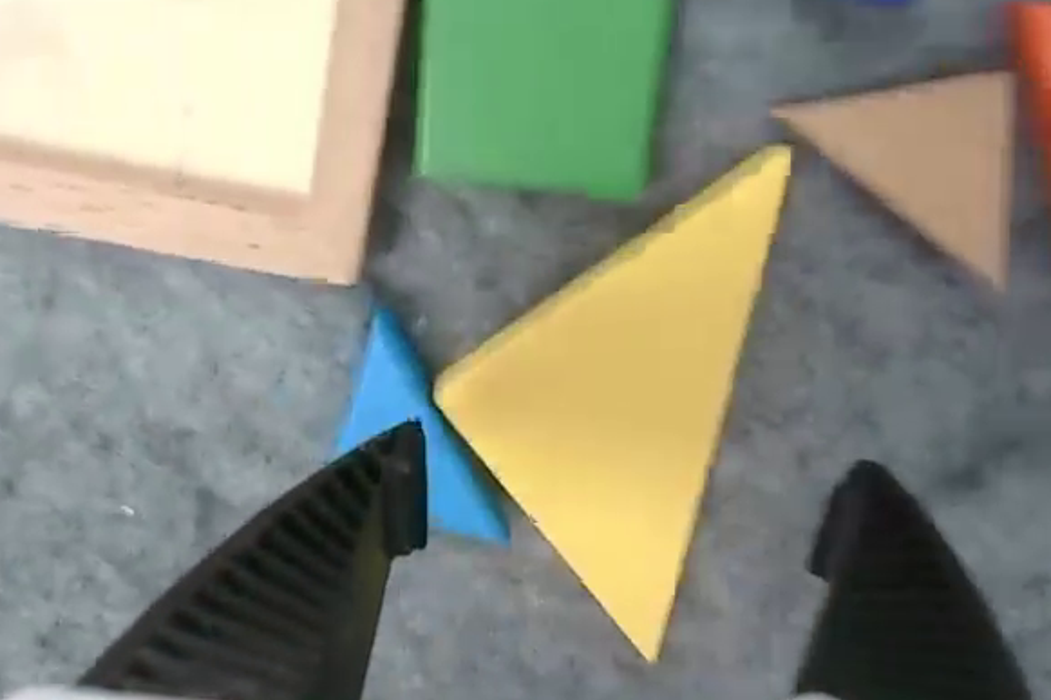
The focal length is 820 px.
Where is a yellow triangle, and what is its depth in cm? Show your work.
Pixel: (617, 409)
Edge pixels: (487, 339), (728, 406)
Size in pixels = sqrt((728 - 487)^2 + (406 - 339)^2) = 250 px
Real size ≈ 4.2 cm
Distance = focal length * real size / size in pixels = 820 * 4.2 / 250 = 13.8 cm
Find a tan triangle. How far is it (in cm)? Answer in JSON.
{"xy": [925, 160], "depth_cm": 12.6}
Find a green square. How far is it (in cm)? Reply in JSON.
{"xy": [545, 58], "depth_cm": 12.1}
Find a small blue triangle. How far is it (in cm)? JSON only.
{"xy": [391, 397], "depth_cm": 13.9}
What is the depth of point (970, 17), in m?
0.13
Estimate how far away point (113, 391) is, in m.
0.14
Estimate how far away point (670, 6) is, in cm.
11.9
